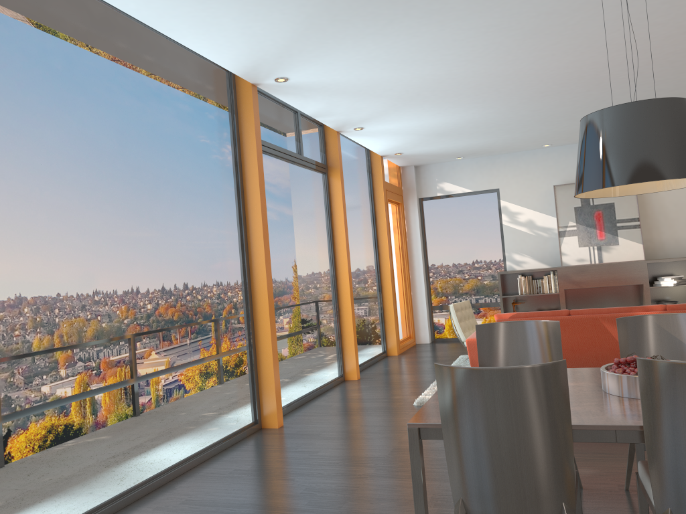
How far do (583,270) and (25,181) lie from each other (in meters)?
7.95

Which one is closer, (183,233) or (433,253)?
(183,233)

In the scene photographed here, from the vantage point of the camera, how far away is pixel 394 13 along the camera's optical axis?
4.21 meters

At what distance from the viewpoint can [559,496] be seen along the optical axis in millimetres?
2103

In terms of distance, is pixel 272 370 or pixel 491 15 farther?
pixel 272 370

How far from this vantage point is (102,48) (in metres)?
3.92

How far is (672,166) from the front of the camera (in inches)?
93.7

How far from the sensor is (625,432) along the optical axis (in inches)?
84.5

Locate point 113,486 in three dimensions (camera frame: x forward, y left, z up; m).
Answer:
(3.66, 1.41, -1.45)

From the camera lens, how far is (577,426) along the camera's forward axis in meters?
2.18

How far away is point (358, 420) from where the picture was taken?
5375 millimetres

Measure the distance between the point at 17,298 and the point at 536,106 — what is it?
5.99 meters

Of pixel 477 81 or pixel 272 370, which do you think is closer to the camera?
pixel 272 370

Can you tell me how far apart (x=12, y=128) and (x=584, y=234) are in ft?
27.5

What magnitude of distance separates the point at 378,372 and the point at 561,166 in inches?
187

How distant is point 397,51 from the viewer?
16.2 ft

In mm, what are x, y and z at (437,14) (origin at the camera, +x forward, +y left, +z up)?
(4291, -685, 1717)

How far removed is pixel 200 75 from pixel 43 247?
228cm

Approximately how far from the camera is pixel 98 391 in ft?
11.9

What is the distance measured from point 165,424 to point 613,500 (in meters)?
2.88

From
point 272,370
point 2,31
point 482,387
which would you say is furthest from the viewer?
point 272,370

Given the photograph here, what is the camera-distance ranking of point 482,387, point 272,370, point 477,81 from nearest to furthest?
point 482,387 → point 272,370 → point 477,81

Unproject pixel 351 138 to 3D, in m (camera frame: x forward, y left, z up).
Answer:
(7.99, -0.11, 1.53)
